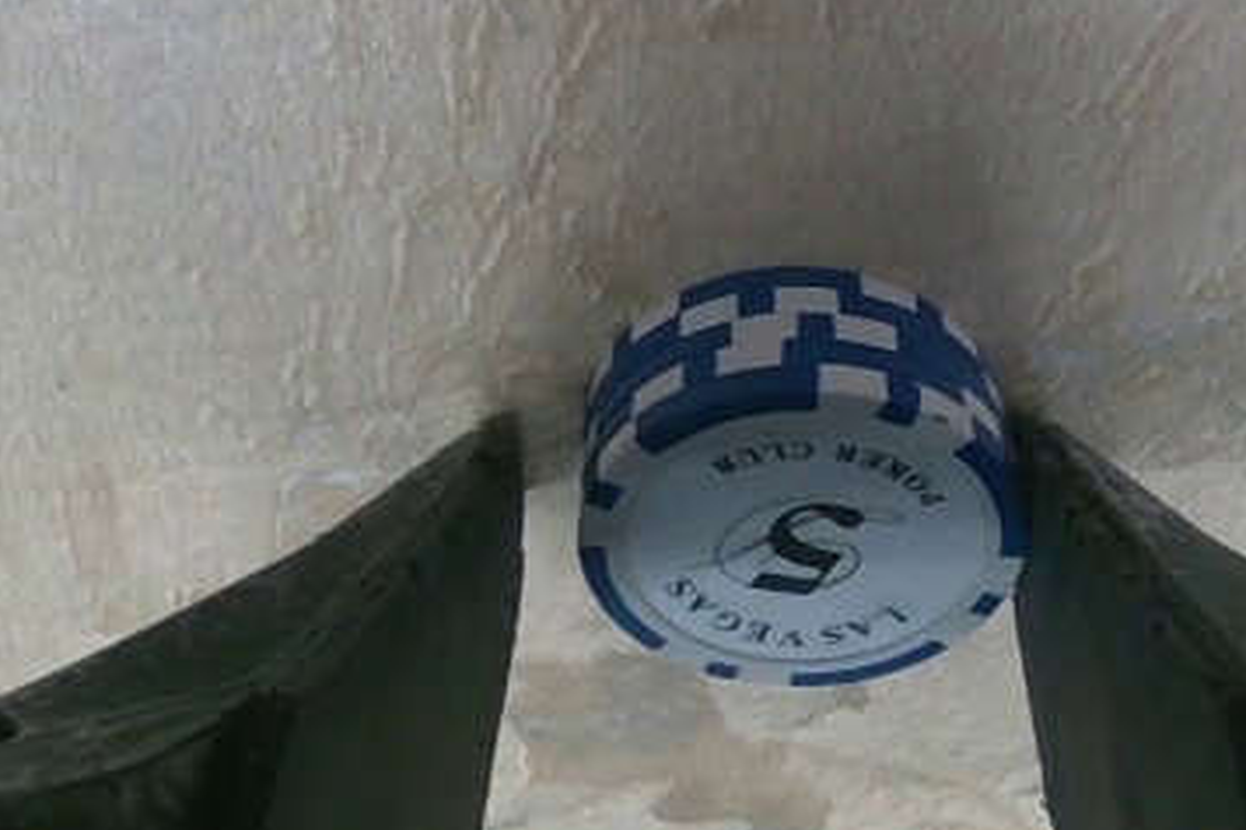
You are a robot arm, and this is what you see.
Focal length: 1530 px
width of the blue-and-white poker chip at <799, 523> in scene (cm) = 4
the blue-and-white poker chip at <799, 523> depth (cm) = 13
